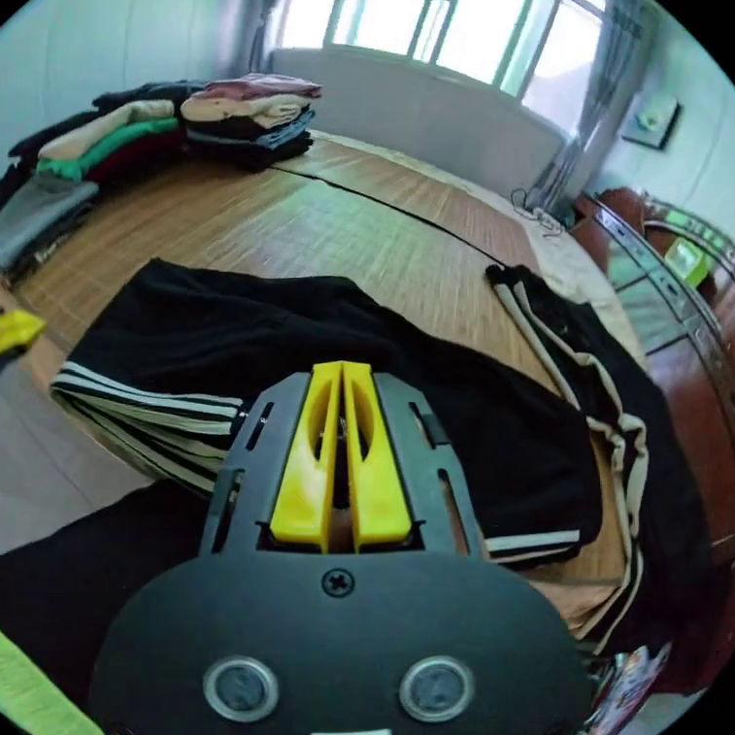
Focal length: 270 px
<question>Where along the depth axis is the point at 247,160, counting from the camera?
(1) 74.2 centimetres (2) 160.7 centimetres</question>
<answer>(1)</answer>
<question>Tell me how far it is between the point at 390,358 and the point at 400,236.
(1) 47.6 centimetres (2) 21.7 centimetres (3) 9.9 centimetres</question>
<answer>(1)</answer>
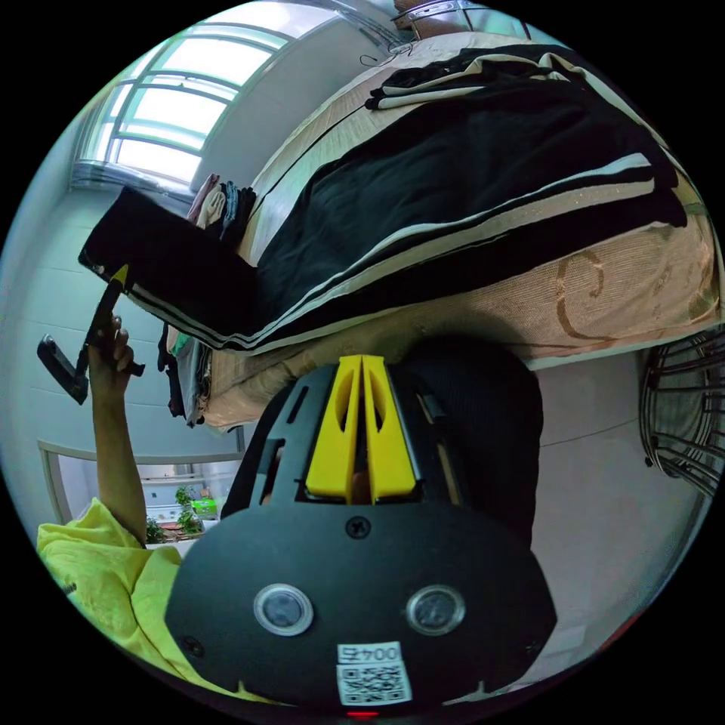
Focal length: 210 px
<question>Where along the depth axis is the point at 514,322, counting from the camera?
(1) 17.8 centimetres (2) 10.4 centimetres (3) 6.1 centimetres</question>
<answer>(1)</answer>
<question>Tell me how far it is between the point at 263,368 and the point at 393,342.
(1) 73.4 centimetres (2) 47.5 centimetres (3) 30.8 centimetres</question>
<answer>(3)</answer>
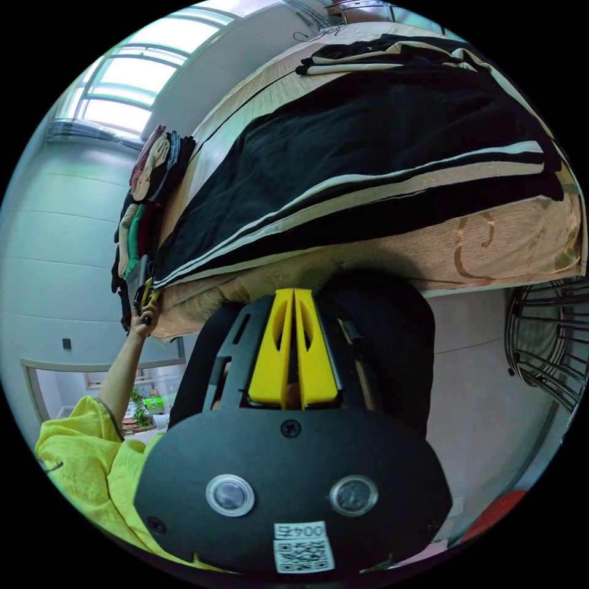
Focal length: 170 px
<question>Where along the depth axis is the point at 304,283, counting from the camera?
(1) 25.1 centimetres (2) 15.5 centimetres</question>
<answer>(1)</answer>
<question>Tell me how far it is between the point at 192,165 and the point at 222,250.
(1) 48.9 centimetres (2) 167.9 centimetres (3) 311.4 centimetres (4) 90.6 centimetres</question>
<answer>(4)</answer>
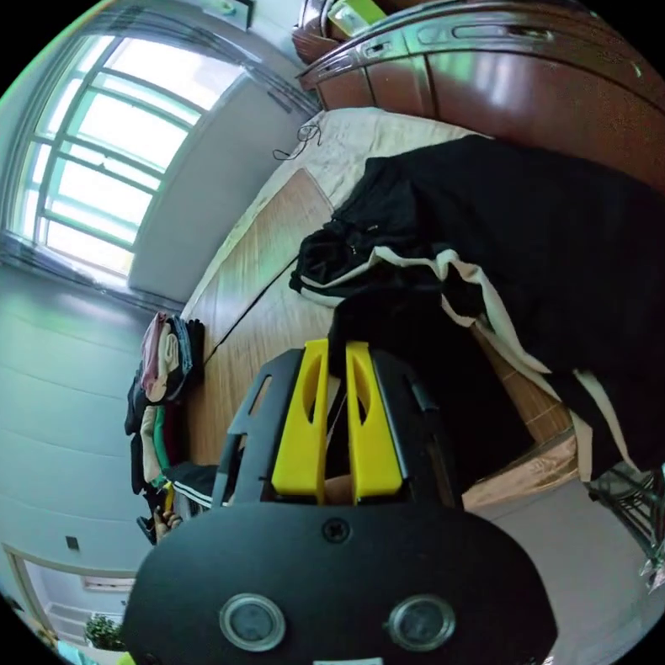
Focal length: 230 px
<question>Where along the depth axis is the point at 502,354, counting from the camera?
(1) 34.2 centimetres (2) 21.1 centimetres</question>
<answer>(1)</answer>
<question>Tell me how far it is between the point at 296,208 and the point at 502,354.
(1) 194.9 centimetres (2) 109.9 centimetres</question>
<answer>(2)</answer>
